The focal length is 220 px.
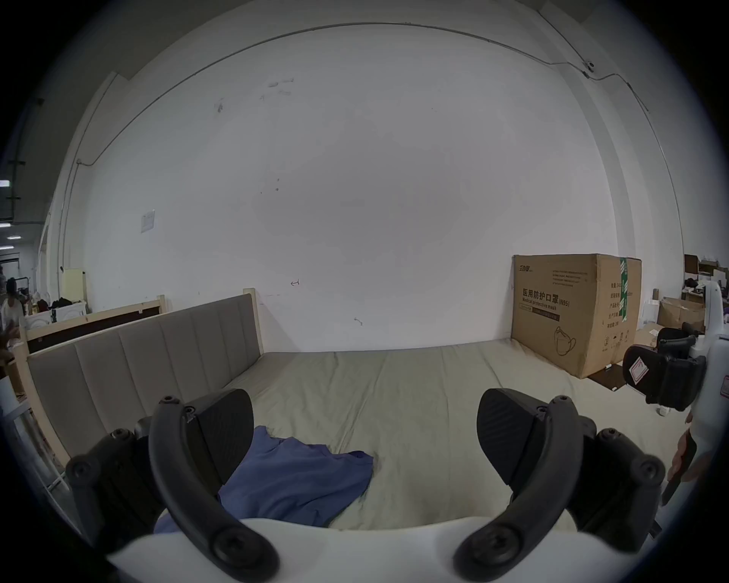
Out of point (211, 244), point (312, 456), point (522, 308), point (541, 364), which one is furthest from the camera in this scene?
point (211, 244)

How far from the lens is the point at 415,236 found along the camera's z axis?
42.82 inches

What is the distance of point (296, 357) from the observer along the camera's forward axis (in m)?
1.079

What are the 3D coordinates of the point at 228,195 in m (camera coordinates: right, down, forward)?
(-0.848, -0.605, 1.090)

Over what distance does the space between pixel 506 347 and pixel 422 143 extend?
123.4 centimetres

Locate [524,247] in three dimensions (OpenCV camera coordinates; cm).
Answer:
(96.0, -27.0, 105.4)

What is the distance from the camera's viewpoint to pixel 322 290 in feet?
3.718

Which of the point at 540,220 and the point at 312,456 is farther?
the point at 540,220

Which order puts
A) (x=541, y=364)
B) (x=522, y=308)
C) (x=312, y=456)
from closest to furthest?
(x=312, y=456)
(x=541, y=364)
(x=522, y=308)

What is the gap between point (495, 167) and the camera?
1013 millimetres

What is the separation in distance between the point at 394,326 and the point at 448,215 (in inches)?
26.46

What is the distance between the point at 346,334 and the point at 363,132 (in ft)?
3.814

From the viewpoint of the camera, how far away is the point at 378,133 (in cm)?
102.7

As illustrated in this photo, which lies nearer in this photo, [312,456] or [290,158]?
[312,456]

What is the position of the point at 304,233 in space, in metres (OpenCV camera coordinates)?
(-0.324, -0.318, 1.104)

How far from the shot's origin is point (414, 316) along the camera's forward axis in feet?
3.713

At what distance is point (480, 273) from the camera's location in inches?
43.13

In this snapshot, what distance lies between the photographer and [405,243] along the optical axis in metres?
1.094

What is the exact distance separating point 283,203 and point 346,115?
66.9cm

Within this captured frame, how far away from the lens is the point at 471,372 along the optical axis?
0.791 meters

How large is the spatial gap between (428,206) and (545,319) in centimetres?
84.1

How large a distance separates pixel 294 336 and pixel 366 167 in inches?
40.08

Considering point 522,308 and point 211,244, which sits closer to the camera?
point 522,308
